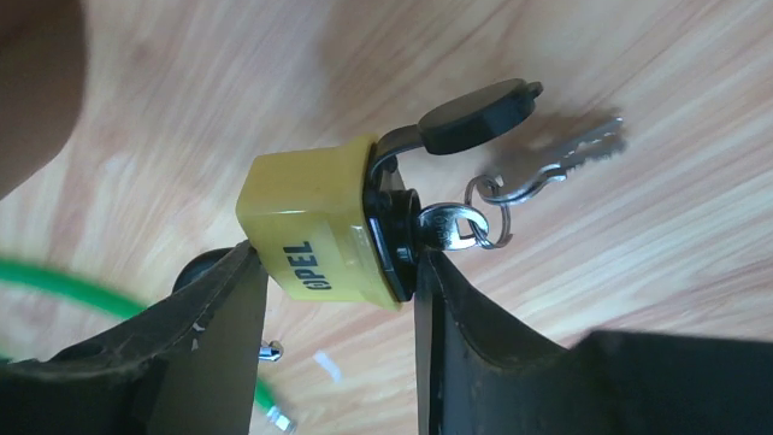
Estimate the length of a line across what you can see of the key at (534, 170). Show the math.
True span: about 4.4 cm
Endpoints: (482, 197), (621, 128)
Apparent span = sqrt((621 - 482)^2 + (197 - 128)^2) = 155 px
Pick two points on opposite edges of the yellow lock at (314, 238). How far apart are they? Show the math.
True span: about 4.1 cm
Endpoints: (303, 151), (323, 300)
Apparent span = sqrt((323 - 303)^2 + (300 - 151)^2) = 150 px
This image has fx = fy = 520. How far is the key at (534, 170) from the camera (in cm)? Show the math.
Depth = focal length * true span / apparent span = 520 * 4.4 / 155 = 14.8 cm
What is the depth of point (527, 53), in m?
0.128
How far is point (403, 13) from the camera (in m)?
0.129
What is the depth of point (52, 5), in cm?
14.1
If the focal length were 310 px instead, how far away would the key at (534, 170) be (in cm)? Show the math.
Depth = focal length * true span / apparent span = 310 * 4.4 / 155 = 8.8 cm
